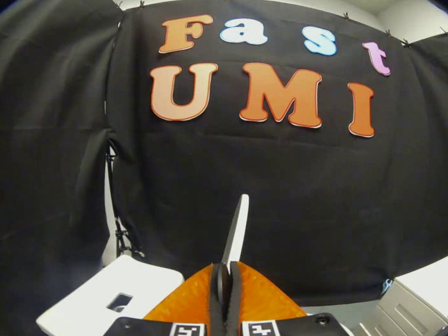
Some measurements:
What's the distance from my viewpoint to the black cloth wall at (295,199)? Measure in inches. Roughly 36.3 inches.
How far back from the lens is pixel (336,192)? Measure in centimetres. Roughly 88.9 centimetres.
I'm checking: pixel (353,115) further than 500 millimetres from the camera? Yes.
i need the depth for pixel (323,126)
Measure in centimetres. Roughly 86.6 centimetres.
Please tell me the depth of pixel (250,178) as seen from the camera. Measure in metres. Roughly 0.947 metres.
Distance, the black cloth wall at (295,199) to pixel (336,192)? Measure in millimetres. Roughly 214 millimetres.
